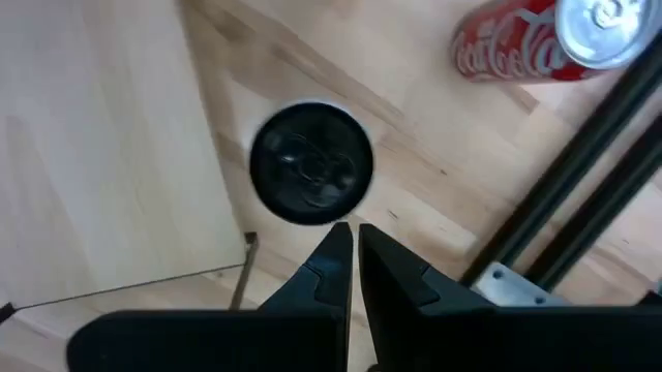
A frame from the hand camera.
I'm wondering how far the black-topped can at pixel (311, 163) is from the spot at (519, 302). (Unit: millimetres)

Around 289 millimetres.

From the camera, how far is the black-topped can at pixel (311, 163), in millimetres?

Approximately 147 millimetres.

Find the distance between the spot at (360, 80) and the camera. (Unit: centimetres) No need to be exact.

Estimated at 29 centimetres.

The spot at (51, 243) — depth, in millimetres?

I'd estimate 262 millimetres.

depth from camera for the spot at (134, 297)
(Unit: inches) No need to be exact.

The camera is 13 inches from the spot at (134, 297).

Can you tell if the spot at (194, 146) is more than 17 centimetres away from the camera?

Yes

